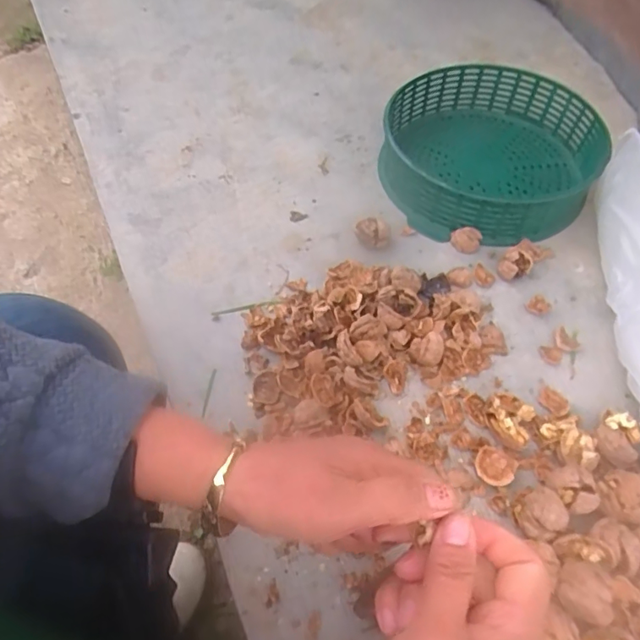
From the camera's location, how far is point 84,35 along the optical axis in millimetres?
752

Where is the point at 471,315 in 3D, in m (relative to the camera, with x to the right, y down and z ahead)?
(0.140, -0.004, 0.480)

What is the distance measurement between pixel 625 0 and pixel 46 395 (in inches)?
32.94

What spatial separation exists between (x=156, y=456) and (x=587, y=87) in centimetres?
74.6

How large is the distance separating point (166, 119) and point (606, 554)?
64.6 centimetres

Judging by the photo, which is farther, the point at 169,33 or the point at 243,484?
the point at 169,33

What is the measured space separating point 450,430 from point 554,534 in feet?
0.34

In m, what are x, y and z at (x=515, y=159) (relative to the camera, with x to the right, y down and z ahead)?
(0.232, -0.191, 0.618)

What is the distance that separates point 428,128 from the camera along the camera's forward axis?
0.67 m

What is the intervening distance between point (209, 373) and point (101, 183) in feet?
0.93

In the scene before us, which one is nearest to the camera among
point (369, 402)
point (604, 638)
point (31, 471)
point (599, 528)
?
point (31, 471)

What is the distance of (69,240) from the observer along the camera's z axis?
870mm

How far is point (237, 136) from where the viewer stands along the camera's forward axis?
64.8 centimetres

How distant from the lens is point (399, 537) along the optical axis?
10.60 inches

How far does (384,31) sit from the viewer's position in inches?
30.54

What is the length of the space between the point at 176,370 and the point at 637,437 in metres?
0.39

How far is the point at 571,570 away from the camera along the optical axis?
0.35 metres

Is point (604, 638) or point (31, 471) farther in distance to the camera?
point (604, 638)

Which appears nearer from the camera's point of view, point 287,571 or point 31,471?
point 31,471

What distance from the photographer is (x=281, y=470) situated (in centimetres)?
25.9

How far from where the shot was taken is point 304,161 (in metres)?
0.63

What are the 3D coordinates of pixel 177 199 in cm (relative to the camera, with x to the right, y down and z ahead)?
(-16.1, -13.6, 58.3)

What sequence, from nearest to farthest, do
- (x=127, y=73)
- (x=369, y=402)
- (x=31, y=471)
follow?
(x=31, y=471)
(x=369, y=402)
(x=127, y=73)
